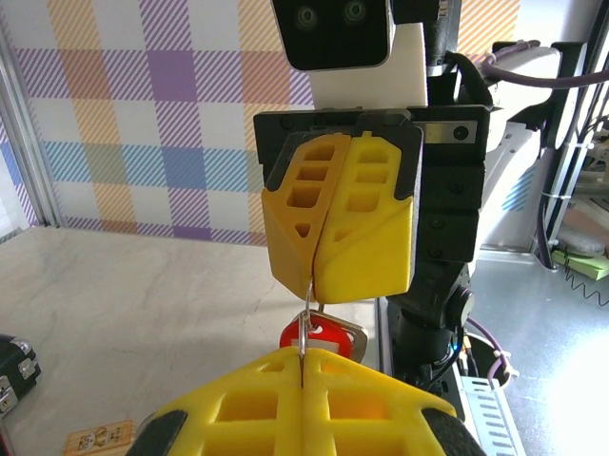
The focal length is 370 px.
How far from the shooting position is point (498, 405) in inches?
15.89

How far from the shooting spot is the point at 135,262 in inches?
25.82

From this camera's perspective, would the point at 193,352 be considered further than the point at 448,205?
Yes

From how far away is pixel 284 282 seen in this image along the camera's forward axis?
0.12m

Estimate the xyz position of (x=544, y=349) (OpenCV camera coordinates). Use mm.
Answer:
(317, 155, 477)

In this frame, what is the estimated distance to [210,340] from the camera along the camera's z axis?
0.49 metres

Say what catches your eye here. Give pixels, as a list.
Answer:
- keyring (306,328)

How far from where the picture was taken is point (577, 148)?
1.951ft

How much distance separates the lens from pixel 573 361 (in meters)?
0.46

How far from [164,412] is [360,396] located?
0.119 feet

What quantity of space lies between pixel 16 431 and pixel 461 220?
0.46 metres

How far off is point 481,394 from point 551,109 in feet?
1.08

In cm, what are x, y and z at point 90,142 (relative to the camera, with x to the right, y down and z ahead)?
(-43.2, -18.1, 76.8)

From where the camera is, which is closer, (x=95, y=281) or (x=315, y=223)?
(x=315, y=223)

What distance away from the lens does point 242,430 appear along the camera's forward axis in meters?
0.06

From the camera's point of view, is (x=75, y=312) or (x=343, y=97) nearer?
(x=343, y=97)

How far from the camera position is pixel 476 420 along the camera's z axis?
388 mm

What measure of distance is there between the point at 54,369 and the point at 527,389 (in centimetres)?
55.4
